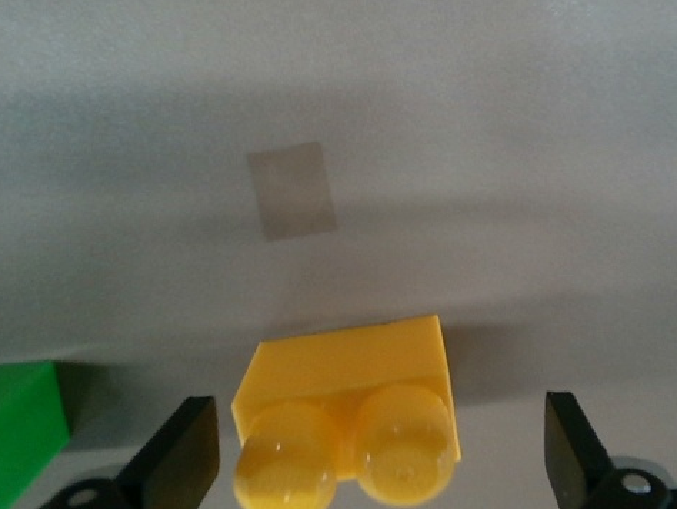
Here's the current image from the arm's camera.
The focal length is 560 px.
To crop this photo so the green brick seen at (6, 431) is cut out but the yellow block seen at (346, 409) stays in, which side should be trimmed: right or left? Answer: Left.
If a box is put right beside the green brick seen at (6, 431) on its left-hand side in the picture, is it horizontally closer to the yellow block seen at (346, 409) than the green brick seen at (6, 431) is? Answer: No.
